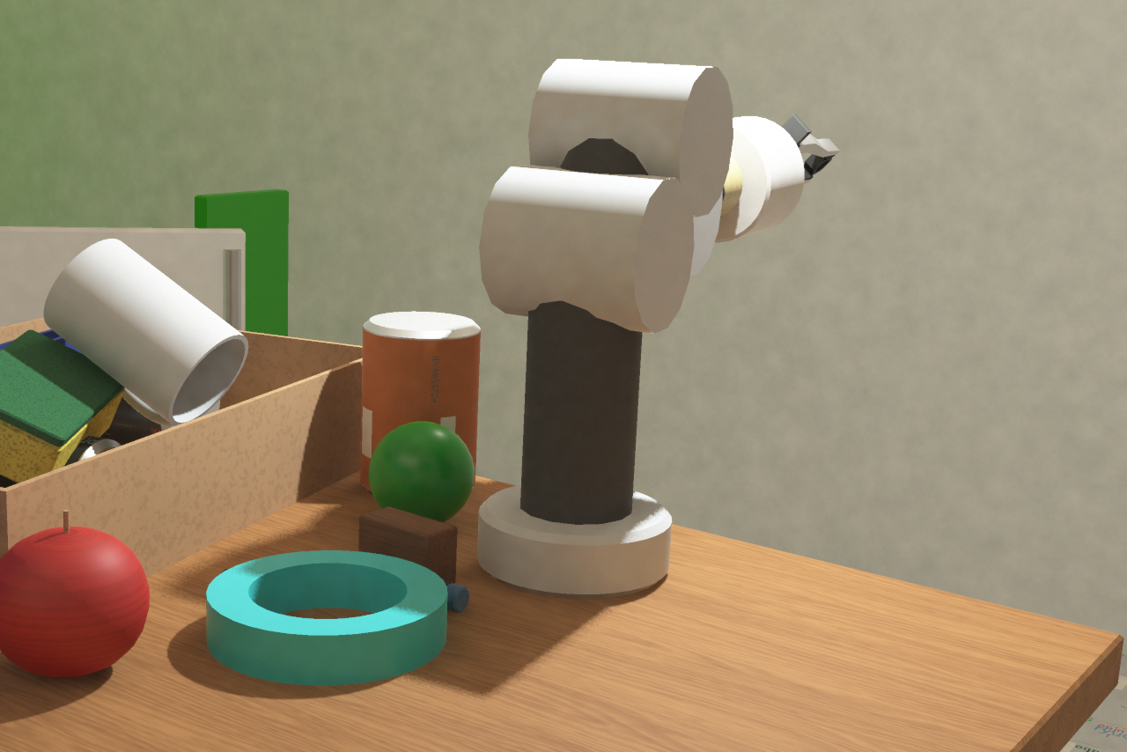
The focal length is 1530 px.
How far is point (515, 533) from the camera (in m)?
0.81
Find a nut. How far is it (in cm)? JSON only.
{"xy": [815, 164], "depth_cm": 116.3}
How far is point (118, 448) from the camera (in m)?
0.78
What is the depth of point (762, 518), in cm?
343.6
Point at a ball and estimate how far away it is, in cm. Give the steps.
Pixel: (422, 471)
Endpoints: (372, 457), (474, 480)
Size in the image = sqrt((474 - 372)**2 + (480 - 457)**2) = 105 px
Physical size ~ 6.1 cm
Depth = focal length * physical size / size in the image = 1530 * 6.1 / 105 = 88.9 cm
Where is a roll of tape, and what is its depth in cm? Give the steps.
Pixel: (326, 641)
Endpoints: (206, 618), (446, 618)
Size in the image = 446 - 206 = 240 px
Physical size ~ 11.1 cm
Depth = focal length * physical size / size in the image = 1530 * 11.1 / 240 = 70.8 cm
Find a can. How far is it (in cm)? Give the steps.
Pixel: (418, 377)
Endpoints: (362, 402), (477, 404)
Size in the image = sqrt((477 - 362)**2 + (404 - 402)**2) = 115 px
Physical size ~ 7.2 cm
Depth = focal length * physical size / size in the image = 1530 * 7.2 / 115 = 95.8 cm
